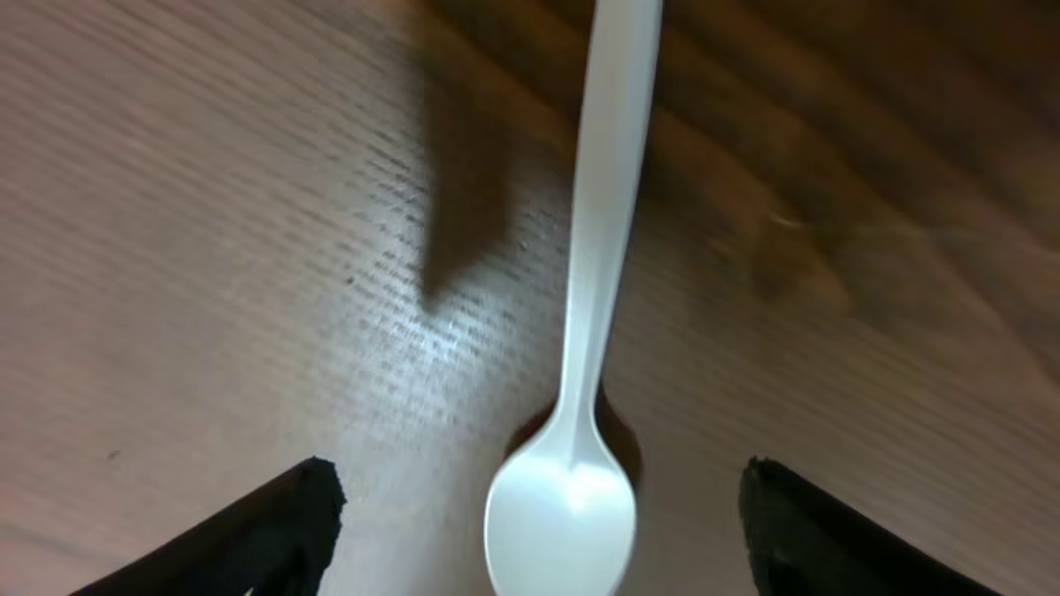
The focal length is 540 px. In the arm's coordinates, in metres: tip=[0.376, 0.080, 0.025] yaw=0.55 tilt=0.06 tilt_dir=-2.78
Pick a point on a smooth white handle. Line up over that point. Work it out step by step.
Smooth white handle: pixel (623, 47)
Where the gripper would land: (539, 379)
Gap right in the picture ≈ 0.014 m
Gap up in the picture ≈ 0.071 m
Picture right, in the arm's axes = (cos(yaw), sin(yaw)) = (cos(0.55), sin(0.55)) = (0.853, 0.523)
Picture up, in the arm's axes = (-sin(yaw), cos(yaw)) = (-0.523, 0.853)
Move = gap right × picture right + gap up × picture up = 0.014 × (0.853, 0.523) + 0.071 × (-0.523, 0.853) = (-0.025, 0.068) m
Target = tip + move = (0.376, 0.080) + (-0.025, 0.068) = (0.351, 0.148) m
Length of the move = √((-0.025)² + 0.068²) = 0.072 m
Lined up already (within 0.02 m)? 0.072 ≥ 0.02, so no
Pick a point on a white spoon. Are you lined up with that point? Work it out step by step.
White spoon: pixel (560, 507)
Where the gripper would land: (539, 379)
Gap right in the picture ≈ 0.007 m
Gap up in the picture ≈ -0.031 m
Picture right, in the arm's axes = (cos(yaw), sin(yaw)) = (cos(0.55), sin(0.55)) = (0.853, 0.523)
Picture up, in the arm's axes = (-sin(yaw), cos(yaw)) = (-0.523, 0.853)
Move = gap right × picture right + gap up × picture up = 0.007 × (0.853, 0.523) + (-0.031) × (-0.523, 0.853) = (0.022, -0.023) m
Target = tip + move = (0.376, 0.080) + (0.022, -0.023) = (0.398, 0.057) m
Length of the move = √(0.022² + (-0.023)²) = 0.032 m
Lined up (within 0.02 m)? 0.032 ≥ 0.02, so no
